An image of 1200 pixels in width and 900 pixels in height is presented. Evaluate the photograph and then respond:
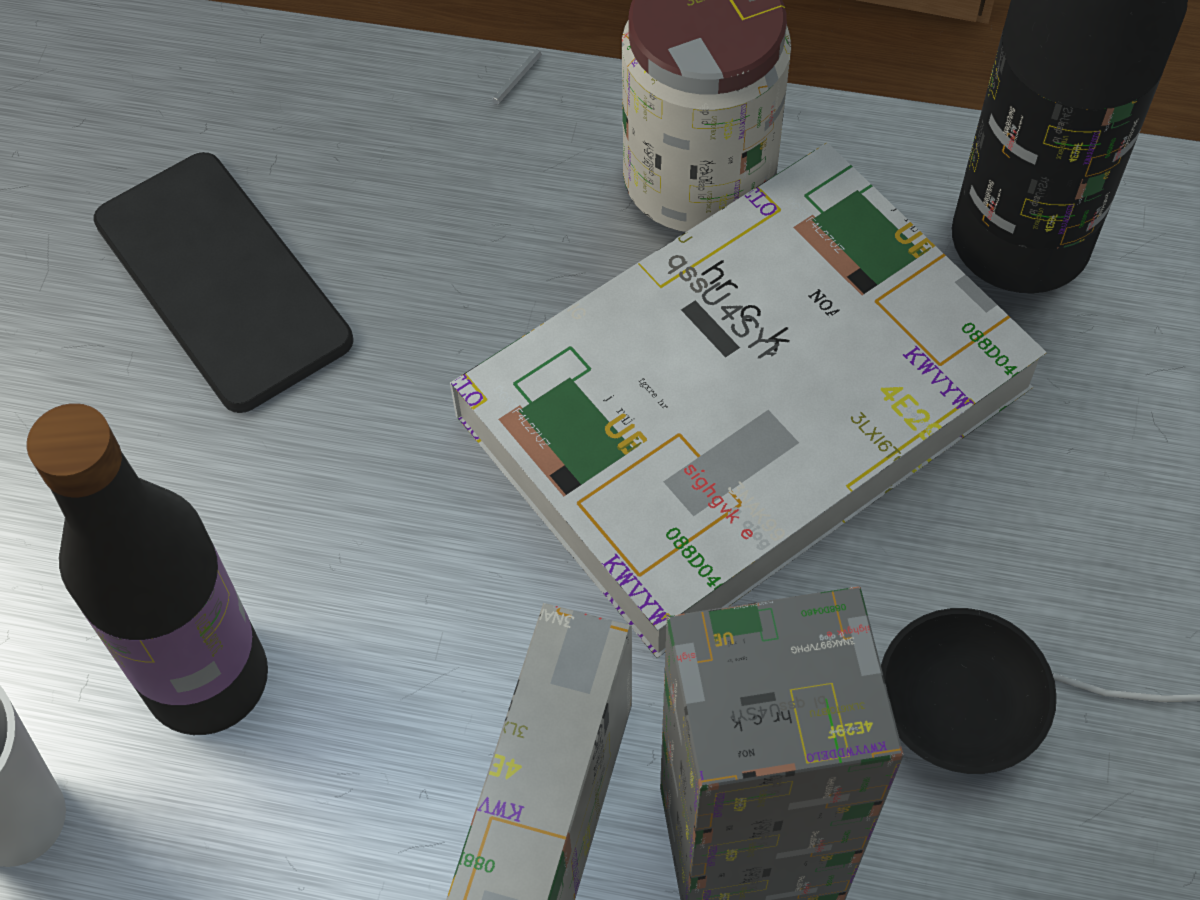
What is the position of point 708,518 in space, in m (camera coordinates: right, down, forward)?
(0.052, 0.033, 0.835)

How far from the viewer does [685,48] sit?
85.4cm

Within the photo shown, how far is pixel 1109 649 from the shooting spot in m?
0.837

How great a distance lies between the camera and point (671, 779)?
28.67 inches

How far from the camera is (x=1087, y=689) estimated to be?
2.707 ft

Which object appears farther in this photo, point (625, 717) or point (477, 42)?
point (477, 42)

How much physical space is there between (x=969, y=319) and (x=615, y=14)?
1193mm

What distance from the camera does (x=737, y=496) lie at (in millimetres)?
841

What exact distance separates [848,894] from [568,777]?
157 millimetres

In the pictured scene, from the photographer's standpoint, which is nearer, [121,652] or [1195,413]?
[121,652]

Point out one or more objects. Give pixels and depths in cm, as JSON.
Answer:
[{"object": "bottle", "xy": [148, 578], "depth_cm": 69.3}]

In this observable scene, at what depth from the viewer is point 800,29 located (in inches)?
77.68

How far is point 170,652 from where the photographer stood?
0.739 m

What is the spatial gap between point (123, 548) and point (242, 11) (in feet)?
1.538

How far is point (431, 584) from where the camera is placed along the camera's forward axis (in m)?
0.859

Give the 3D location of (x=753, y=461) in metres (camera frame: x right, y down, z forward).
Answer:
(0.074, 0.006, 0.850)

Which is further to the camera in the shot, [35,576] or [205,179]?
[205,179]

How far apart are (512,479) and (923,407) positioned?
0.207 m
